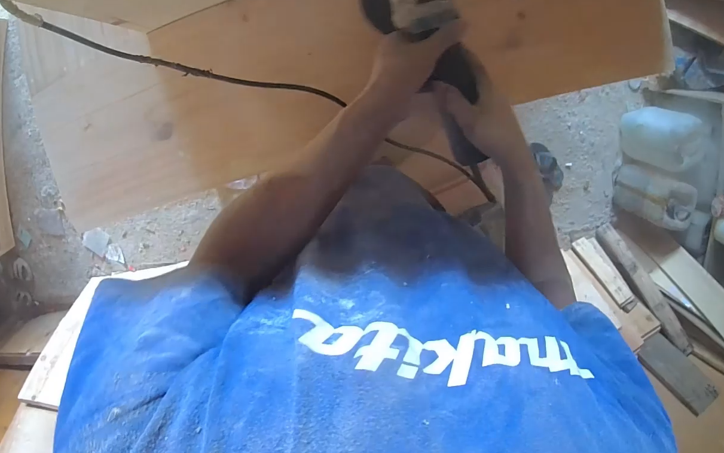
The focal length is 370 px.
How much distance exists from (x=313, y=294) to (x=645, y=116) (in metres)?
1.751

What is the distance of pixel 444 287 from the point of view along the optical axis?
11.95 inches

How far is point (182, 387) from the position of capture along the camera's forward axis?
0.176 m

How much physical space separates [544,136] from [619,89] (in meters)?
0.557

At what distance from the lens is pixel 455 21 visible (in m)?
0.363

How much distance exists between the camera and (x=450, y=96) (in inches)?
15.29

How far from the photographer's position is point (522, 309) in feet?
1.003

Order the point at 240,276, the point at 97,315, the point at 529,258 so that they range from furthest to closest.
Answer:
the point at 529,258
the point at 240,276
the point at 97,315

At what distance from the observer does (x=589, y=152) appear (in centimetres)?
151.5

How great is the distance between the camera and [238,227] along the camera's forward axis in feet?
1.129

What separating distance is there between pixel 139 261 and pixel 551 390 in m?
1.613

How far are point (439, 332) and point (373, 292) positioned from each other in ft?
0.194

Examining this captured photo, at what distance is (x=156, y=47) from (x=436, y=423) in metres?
0.532

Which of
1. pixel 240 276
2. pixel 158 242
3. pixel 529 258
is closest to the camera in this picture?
pixel 240 276

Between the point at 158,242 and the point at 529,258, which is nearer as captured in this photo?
the point at 529,258

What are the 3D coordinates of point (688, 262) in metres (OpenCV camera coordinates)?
(1.694, 0.248, 1.333)

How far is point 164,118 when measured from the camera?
0.450 metres

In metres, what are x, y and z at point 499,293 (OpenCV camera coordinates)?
(0.130, 0.066, 0.328)

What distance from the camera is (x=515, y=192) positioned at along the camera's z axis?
1.298 ft

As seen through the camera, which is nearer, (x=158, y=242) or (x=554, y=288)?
(x=554, y=288)

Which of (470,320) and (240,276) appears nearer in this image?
(470,320)

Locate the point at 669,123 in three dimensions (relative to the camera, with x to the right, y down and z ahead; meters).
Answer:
(1.377, -0.407, 1.150)

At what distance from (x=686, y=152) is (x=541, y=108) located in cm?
72.2
